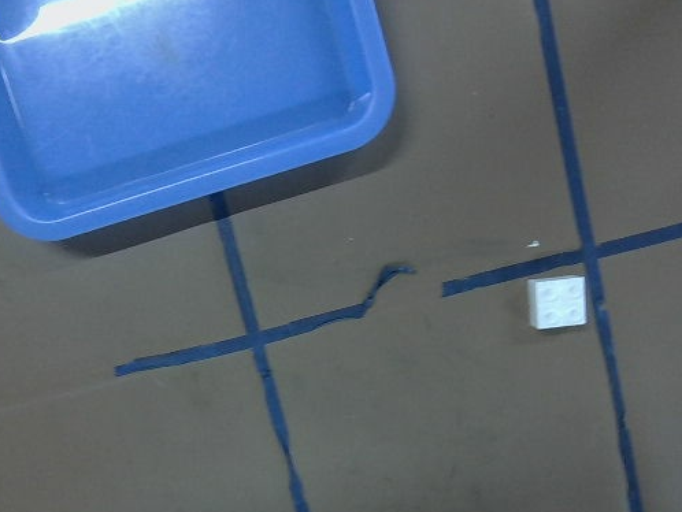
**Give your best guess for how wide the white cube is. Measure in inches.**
roughly 1.6 inches

